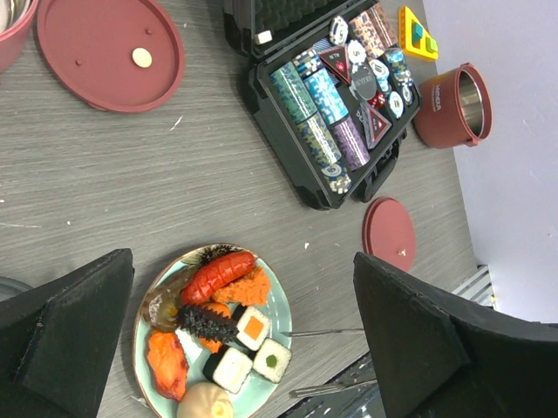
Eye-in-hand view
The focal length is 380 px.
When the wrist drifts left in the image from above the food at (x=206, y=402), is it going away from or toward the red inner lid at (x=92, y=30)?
toward
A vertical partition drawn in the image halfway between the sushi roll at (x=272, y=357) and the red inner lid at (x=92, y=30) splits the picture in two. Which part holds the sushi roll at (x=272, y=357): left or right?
right
